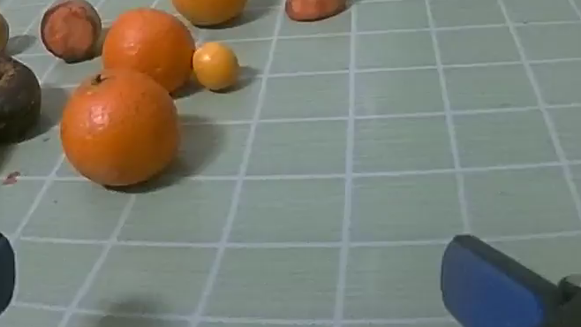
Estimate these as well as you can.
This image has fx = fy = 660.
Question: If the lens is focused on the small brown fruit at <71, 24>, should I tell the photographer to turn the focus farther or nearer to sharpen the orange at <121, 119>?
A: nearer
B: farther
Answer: A

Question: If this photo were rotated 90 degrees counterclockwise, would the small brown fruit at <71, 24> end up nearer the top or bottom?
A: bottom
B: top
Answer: A

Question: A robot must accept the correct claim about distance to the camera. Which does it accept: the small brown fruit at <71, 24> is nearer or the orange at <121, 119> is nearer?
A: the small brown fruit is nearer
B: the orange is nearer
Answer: B

